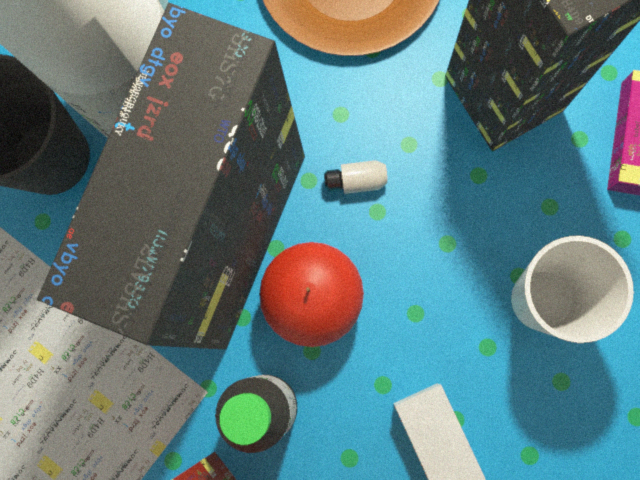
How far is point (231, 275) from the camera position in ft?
1.638

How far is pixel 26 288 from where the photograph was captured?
604 millimetres

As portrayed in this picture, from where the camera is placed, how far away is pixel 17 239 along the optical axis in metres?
0.610

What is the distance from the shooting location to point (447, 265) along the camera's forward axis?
591 mm

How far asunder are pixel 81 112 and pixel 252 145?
15.4cm

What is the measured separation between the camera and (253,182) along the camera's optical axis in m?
0.459

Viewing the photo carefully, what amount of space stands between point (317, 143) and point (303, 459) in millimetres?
243

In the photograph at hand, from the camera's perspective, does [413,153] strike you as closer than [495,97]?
No

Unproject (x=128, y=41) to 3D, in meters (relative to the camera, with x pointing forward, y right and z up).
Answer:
(0.429, -0.106, 0.110)

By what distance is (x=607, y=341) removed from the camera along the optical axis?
577mm

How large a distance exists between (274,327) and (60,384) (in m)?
0.181

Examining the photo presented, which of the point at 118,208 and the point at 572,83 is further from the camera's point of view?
the point at 572,83

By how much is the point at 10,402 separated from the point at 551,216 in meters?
0.438

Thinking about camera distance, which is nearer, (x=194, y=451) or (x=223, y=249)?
(x=223, y=249)

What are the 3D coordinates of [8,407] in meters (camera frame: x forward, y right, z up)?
(0.590, -0.238, -0.128)

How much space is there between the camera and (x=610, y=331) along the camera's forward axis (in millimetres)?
484

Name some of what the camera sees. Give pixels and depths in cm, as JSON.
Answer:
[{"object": "bottle", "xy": [256, 413], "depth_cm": 47.1}, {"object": "cup", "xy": [574, 290], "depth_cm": 57.2}]

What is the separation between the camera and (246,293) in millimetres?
580
